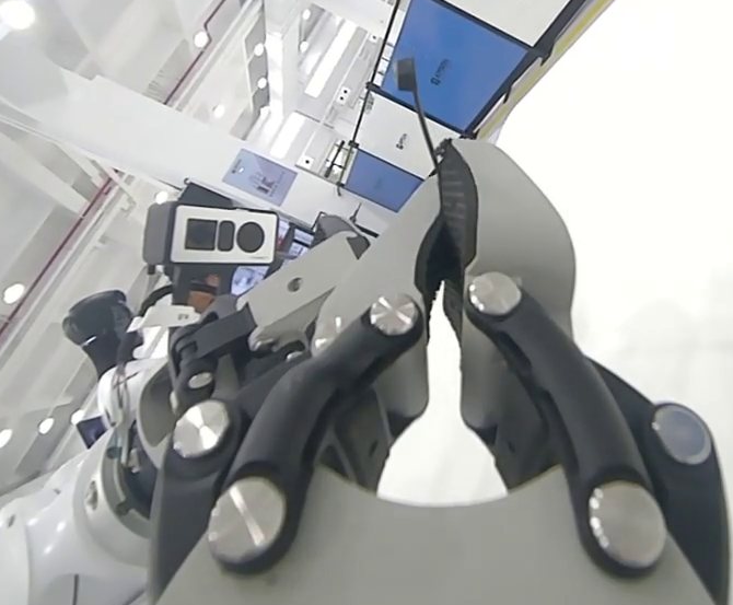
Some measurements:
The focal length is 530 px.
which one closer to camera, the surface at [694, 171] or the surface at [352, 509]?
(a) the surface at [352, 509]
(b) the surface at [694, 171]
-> a
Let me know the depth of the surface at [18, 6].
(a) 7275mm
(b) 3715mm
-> b
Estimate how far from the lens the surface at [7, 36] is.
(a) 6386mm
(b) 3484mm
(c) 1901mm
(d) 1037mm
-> b
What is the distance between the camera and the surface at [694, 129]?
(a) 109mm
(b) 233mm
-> b
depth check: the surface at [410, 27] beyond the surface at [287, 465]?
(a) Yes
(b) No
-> a
